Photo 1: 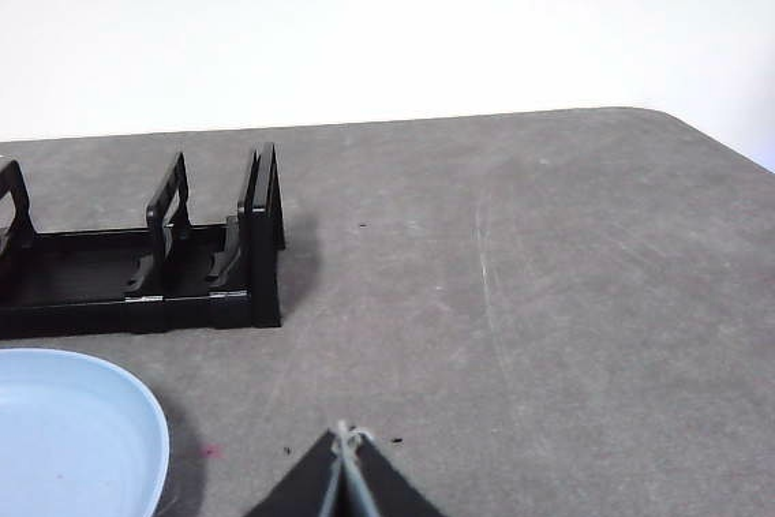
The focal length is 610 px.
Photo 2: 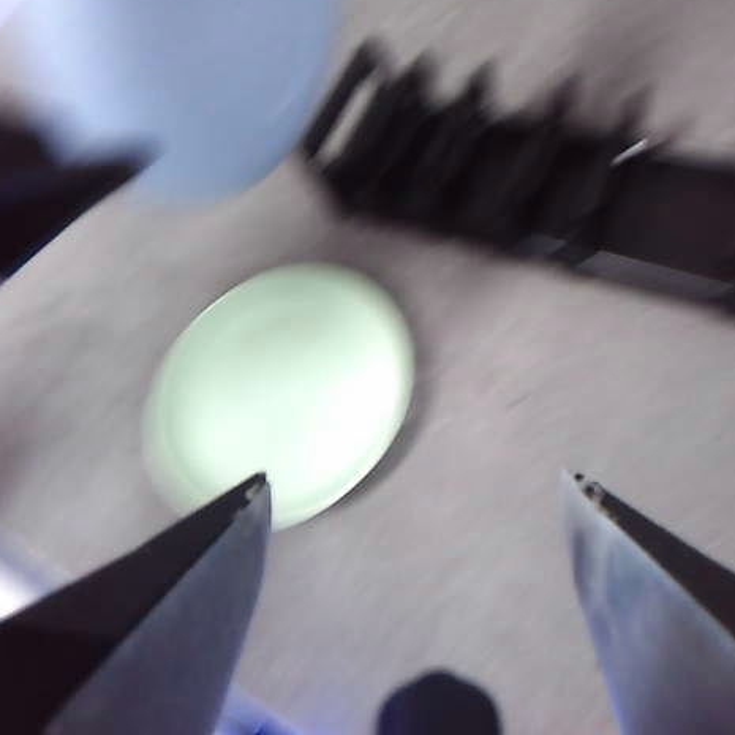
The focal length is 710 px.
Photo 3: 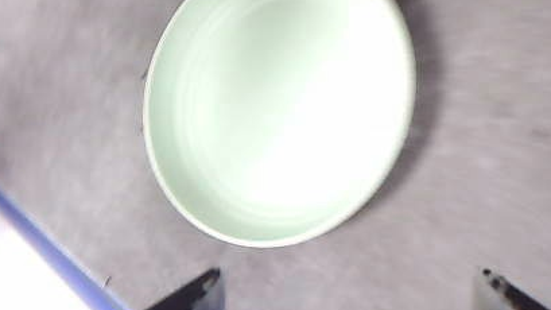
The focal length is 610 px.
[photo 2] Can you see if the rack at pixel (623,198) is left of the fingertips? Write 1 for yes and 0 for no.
0

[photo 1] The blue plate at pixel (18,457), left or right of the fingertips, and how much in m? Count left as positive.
0.155

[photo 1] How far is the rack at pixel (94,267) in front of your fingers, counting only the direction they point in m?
0.302

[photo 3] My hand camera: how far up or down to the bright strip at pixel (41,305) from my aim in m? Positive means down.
0.202

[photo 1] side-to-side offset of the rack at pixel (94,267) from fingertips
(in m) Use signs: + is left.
0.177

